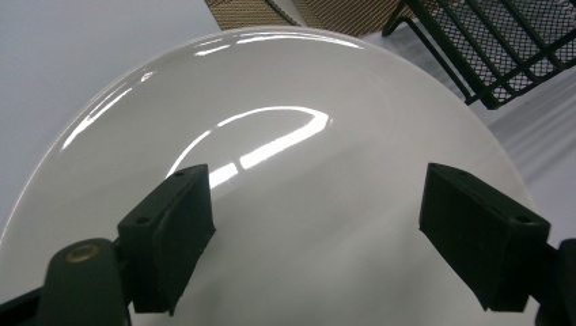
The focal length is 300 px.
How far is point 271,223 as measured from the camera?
5.11 inches

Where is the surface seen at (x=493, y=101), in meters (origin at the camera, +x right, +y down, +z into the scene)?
(0.097, -0.029, 0.137)

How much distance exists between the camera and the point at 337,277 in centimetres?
12.7

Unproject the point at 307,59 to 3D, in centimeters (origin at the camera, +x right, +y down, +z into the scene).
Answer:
(1.0, -5.0, 14.2)

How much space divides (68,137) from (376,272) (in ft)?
0.449

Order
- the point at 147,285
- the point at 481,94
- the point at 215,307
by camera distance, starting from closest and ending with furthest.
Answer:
1. the point at 147,285
2. the point at 215,307
3. the point at 481,94

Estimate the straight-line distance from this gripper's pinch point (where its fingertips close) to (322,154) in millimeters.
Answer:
33

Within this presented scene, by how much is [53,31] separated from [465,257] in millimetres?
195

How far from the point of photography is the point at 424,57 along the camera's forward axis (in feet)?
0.585

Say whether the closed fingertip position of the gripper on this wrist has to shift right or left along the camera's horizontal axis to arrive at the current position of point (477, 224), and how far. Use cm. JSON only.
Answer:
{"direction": "right", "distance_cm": 3.8}

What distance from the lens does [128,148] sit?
4.75 inches

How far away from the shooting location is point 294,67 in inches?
5.60

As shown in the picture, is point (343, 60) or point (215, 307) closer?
point (215, 307)

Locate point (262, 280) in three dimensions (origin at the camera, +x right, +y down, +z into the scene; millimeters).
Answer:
(-10, 49, 121)

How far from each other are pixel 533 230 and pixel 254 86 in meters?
0.115

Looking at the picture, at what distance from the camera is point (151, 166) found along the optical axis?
0.125m

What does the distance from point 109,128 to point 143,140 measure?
0.013 m

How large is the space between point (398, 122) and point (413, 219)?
1.88 inches

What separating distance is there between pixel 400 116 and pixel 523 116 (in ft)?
0.307

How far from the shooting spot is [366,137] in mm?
147

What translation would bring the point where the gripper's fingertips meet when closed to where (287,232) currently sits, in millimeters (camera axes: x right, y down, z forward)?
(-10, 24, 17)

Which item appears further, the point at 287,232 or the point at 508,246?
the point at 287,232

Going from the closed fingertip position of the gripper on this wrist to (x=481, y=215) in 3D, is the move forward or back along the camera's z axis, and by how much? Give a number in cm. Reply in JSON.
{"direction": "back", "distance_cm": 4.0}

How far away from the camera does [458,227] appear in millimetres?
81

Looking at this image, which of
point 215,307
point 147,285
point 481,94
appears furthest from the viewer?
point 481,94

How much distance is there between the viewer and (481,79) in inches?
6.02
